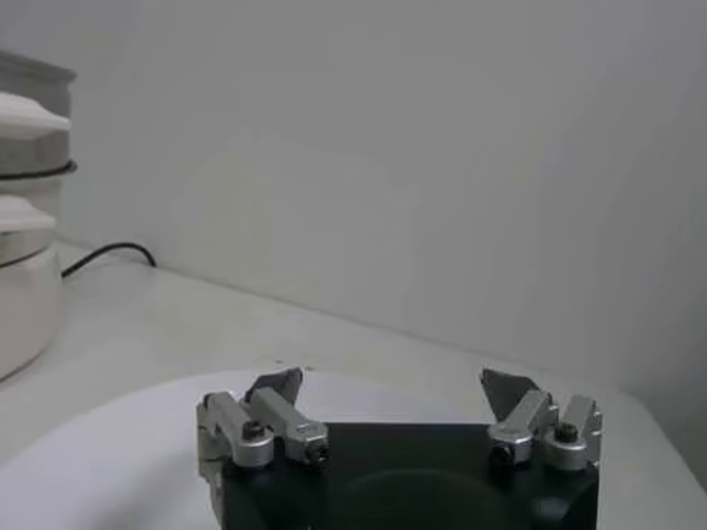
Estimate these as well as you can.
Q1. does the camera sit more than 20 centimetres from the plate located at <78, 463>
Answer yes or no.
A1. Yes.

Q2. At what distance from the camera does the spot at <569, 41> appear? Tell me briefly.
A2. Close to 46.5 centimetres.

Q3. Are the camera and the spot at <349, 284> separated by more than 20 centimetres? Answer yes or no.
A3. Yes.

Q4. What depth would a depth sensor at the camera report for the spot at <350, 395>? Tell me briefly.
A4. Depth: 37.2 centimetres.

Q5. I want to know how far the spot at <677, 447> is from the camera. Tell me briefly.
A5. 52.9 centimetres, roughly.

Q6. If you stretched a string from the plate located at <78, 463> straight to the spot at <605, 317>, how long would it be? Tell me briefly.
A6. ~50.3 centimetres

